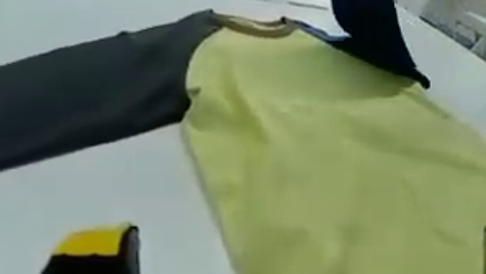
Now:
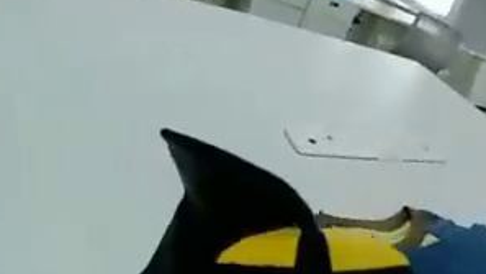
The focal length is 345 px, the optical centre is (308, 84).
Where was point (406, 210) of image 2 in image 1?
[283, 19]
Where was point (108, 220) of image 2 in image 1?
[70, 15]
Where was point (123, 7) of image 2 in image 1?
out of view
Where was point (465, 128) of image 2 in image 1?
out of view
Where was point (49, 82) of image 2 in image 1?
out of view
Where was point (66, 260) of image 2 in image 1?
[43, 30]
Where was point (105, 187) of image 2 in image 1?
[67, 3]
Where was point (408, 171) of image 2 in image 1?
[291, 8]
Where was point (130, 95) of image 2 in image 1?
out of view
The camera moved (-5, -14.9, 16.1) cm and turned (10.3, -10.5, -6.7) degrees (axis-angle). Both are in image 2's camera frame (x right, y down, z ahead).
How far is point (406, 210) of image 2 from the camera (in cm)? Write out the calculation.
Same point in image 1: (283, 19)
Lens distortion: too large to triangulate
Depth ~ 36.9 cm
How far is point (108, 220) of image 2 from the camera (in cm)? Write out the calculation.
Same point in image 1: (70, 15)
Lens distortion: too large to triangulate
Depth ~ 21.7 cm
